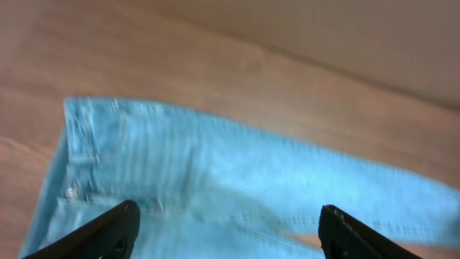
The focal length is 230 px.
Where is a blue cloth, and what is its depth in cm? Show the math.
Pixel: (231, 184)
Edge pixels: (47, 176), (443, 184)
Size in pixels = √((443 - 47)² + (184 - 176)²) = 396 px
Physical size ≈ 89.0 cm
Distance from the camera = focal length × physical size / size in pixels = 230 × 89.0 / 396 = 51.7 cm
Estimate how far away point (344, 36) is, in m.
0.465
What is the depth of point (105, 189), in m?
0.448
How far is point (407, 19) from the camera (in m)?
0.393
